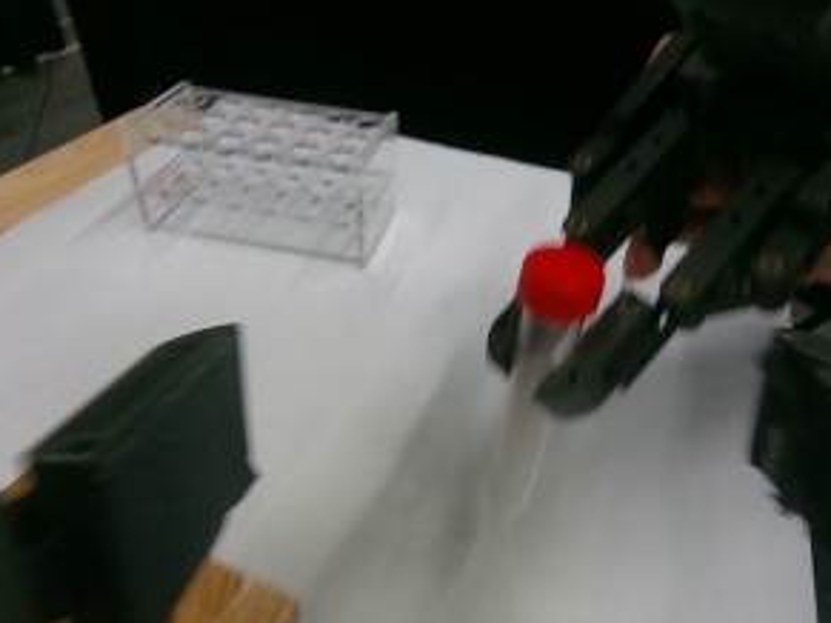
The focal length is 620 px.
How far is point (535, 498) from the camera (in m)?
0.28
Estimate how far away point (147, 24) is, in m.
1.21
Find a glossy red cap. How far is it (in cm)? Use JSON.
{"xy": [561, 278], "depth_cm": 15.5}
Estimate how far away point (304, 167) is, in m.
0.37
